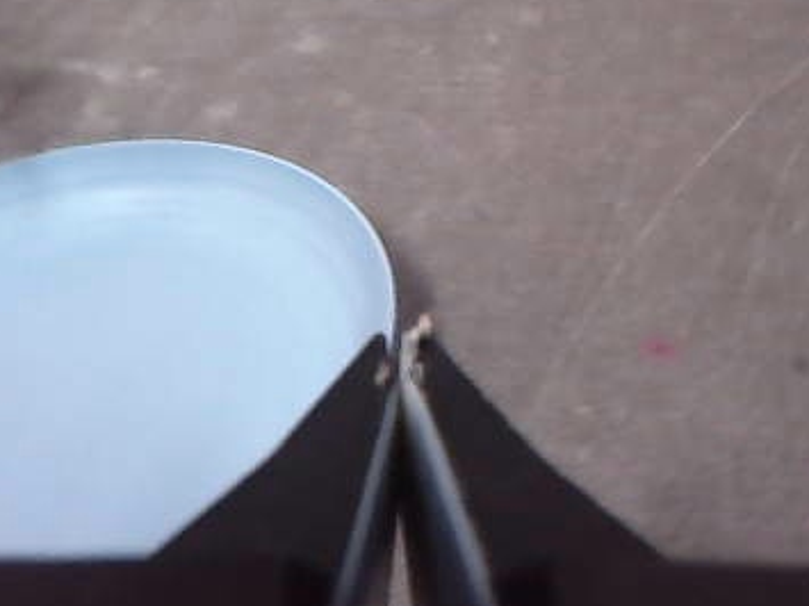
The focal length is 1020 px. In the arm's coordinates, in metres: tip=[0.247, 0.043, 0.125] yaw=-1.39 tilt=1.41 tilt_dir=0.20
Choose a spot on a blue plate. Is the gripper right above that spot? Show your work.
Blue plate: at (60, 347)
Where the gripper would land: below the image
Offset right in the image ≈ -0.115 m
Offset up in the image ≈ 0.139 m
Image right, in the arm's axes = (cos(yaw), sin(yaw)) = (cos(-1.39), sin(-1.39)) = (0.180, -0.984)
Image up, in the arm's axes = (-sin(yaw), cos(yaw)) = (0.984, 0.180)
Move = offset right * image right + offset up * image up = -0.115 * (0.180, -0.984) + 0.139 * (0.984, 0.180) = (0.116, 0.138) m
New position = tip + move = (0.247, 0.043) + (0.116, 0.138) = (0.363, 0.181) m
Length of the move = sqrt(0.116^2 + 0.138^2) = 0.180 m
Lined up (within 0.02 m)? 0.180 >= 0.02, so no
